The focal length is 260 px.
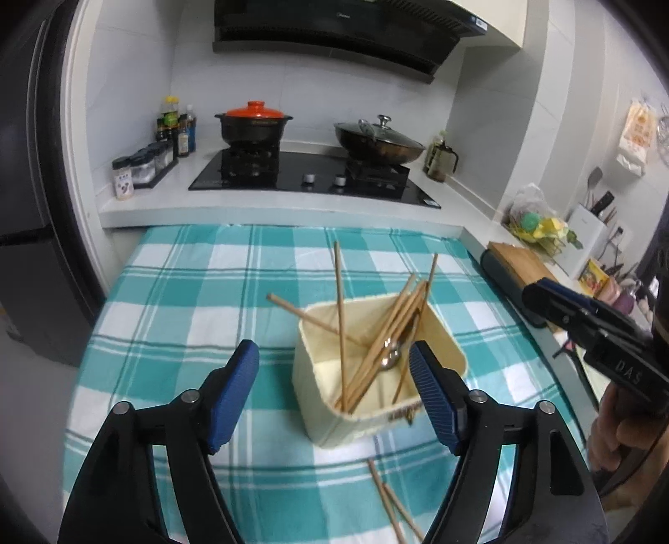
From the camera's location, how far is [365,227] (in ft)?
2.087

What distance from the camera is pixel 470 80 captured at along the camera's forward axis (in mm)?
765

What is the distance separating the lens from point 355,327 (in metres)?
0.301

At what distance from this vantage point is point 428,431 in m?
0.284

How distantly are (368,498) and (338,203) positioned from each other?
0.599 m

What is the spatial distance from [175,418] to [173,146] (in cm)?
100.9

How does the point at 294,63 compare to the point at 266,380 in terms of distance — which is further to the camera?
the point at 294,63

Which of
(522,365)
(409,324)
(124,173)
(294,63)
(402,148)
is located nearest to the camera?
(409,324)

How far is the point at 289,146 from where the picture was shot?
95.9 centimetres

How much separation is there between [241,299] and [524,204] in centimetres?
91.6

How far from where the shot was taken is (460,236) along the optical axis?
2.280 ft

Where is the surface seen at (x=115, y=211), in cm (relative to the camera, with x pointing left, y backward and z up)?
(53.1, -45.1, 16.1)

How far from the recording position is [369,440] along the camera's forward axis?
0.268 meters

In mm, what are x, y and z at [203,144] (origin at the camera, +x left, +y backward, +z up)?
(539, -884, 554)

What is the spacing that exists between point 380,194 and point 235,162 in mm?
440

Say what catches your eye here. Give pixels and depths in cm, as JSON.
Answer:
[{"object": "teal checked cloth", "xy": [188, 285], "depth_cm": 40.4}, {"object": "cream box", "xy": [318, 423], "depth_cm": 22.3}]

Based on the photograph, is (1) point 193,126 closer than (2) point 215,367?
No

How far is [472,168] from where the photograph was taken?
87.7cm
